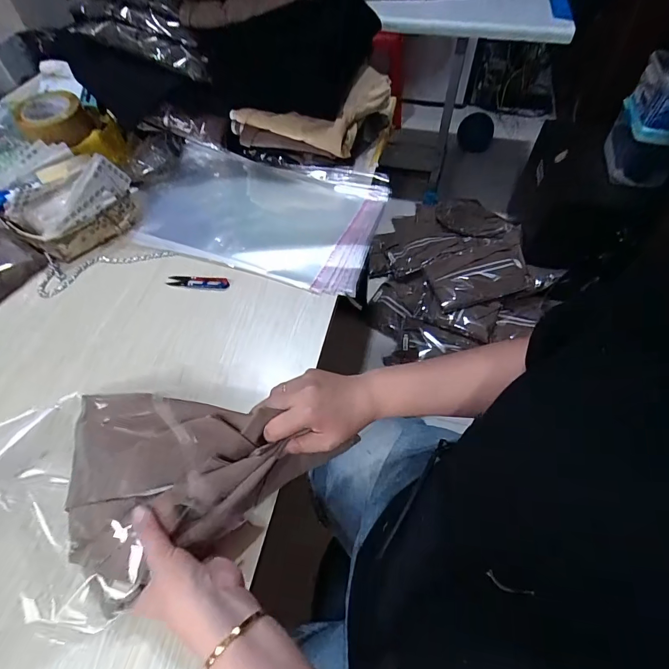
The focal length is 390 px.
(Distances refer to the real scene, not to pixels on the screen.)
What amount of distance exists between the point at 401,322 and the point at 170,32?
108.9 cm

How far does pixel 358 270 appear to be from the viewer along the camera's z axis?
64.7cm

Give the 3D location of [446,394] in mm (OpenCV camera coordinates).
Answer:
(120, 64, 413)

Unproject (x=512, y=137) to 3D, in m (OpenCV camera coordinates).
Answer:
(1.127, -1.247, 2.455)

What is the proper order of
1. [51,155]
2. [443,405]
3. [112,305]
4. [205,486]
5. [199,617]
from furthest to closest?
[51,155] → [112,305] → [443,405] → [205,486] → [199,617]

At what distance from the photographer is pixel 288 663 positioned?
0.30 m

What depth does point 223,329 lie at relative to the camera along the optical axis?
634 mm

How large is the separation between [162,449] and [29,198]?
1.706ft

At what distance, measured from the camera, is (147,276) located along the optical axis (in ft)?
2.14

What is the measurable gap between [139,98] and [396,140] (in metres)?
1.36

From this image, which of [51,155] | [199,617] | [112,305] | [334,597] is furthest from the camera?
[51,155]

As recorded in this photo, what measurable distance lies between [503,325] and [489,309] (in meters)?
0.12

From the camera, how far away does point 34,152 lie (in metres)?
0.69

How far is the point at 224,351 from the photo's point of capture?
634mm

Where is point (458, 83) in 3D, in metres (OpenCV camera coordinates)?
(0.768, -1.555, 2.399)

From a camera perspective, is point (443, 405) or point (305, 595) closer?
point (443, 405)

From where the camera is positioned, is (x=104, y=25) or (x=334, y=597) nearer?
(x=334, y=597)

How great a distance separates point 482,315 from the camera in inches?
54.10

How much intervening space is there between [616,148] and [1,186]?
164.0cm

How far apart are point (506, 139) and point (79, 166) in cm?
254.6

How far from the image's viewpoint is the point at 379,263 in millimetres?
1633

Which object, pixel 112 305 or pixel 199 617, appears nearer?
pixel 199 617

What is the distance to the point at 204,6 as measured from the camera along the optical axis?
2.087 ft
